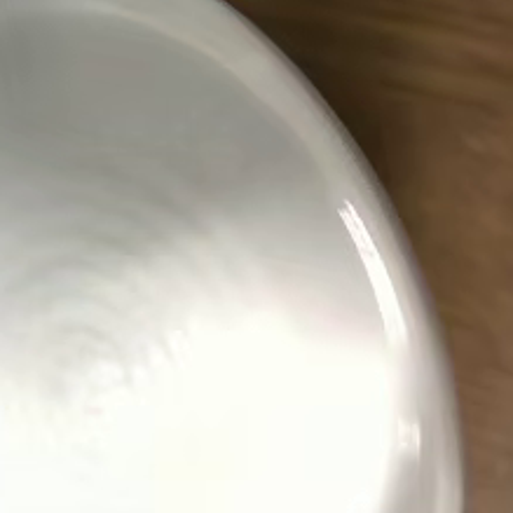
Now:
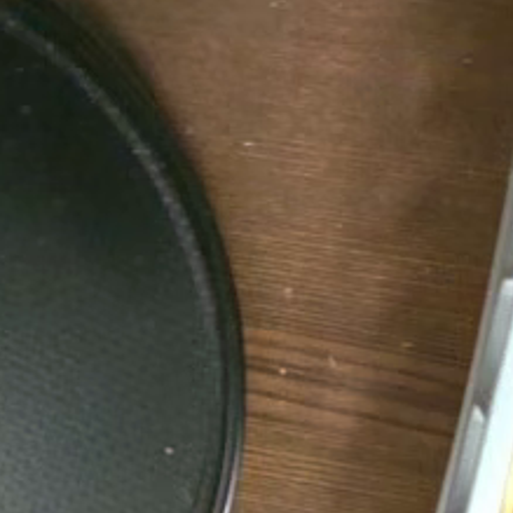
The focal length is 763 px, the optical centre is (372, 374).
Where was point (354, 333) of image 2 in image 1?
out of view
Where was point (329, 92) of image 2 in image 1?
out of view
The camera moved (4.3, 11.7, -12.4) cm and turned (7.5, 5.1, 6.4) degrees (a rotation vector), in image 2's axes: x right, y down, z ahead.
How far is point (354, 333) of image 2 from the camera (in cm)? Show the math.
Match in image 1: out of view, so can't triangulate
Estimated depth ~ 30.9 cm
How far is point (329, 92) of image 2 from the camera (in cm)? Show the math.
Match in image 1: out of view, so can't triangulate
Estimated depth ~ 30.4 cm
